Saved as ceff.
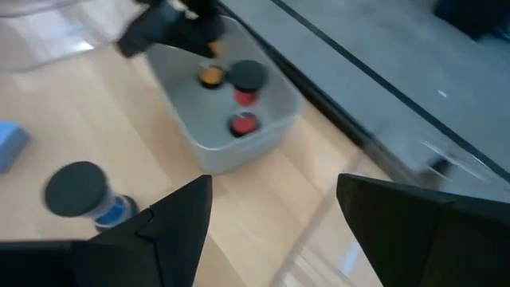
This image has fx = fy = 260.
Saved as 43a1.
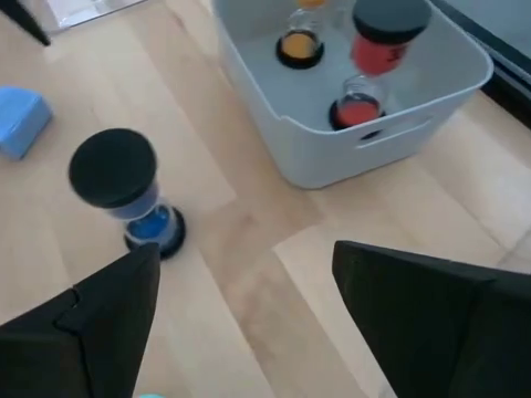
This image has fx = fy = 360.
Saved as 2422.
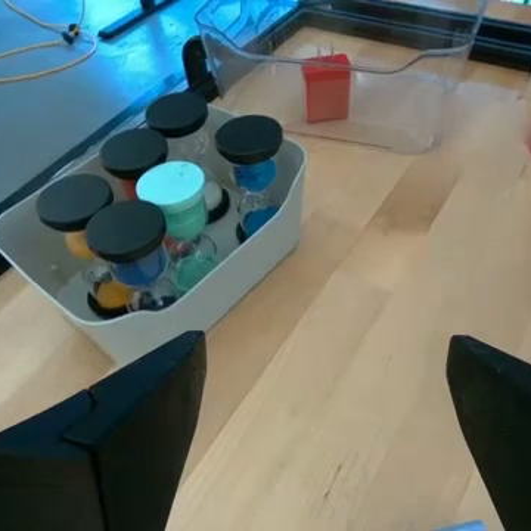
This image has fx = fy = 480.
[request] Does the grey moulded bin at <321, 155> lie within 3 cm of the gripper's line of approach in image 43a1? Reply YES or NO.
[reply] NO.
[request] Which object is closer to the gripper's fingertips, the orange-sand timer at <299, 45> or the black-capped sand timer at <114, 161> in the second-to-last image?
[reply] black-capped sand timer
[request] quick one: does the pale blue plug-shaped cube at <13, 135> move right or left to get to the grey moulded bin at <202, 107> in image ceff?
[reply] right
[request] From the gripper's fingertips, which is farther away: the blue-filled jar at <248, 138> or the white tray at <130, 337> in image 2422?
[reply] blue-filled jar
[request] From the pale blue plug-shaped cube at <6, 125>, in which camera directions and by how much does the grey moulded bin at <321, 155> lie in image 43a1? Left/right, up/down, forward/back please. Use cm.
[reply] right by 24; down by 3; back by 6
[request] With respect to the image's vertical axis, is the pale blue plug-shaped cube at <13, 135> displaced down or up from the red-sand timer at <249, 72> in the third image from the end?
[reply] down
